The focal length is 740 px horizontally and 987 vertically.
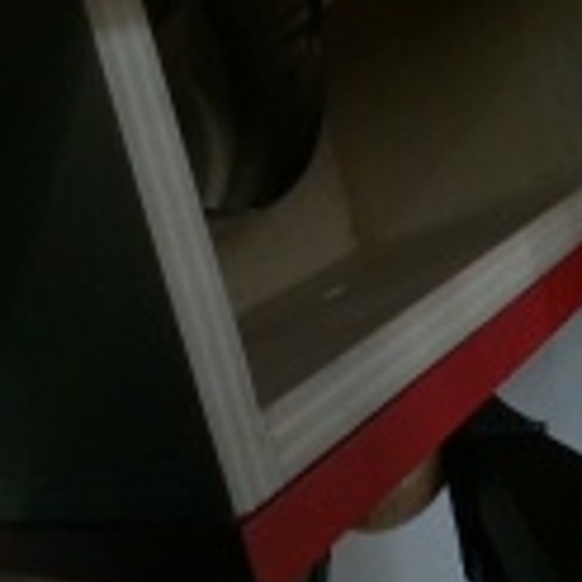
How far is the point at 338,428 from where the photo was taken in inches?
3.70

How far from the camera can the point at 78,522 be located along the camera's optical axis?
108mm

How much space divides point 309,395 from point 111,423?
0.083ft

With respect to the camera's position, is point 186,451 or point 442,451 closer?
point 186,451

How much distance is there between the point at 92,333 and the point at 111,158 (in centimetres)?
1.9

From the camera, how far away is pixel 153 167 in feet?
0.268

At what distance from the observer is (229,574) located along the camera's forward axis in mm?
84

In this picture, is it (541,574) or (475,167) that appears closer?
(541,574)

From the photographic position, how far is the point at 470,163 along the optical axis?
0.609ft

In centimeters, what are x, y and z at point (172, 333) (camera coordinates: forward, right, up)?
(8.2, -1.3, -0.4)

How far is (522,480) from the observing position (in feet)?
0.338

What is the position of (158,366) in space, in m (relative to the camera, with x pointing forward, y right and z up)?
(0.085, -0.015, -0.006)

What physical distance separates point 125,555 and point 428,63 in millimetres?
128

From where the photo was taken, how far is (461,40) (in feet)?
0.599

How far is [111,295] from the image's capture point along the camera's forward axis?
89 mm

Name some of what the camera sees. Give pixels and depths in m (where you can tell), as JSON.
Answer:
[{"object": "cutter", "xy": [243, 120]}, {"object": "drawer", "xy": [475, 149], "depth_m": 0.184}]

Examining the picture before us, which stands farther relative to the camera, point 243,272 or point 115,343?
point 243,272

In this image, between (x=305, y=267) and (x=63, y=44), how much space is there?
0.118m
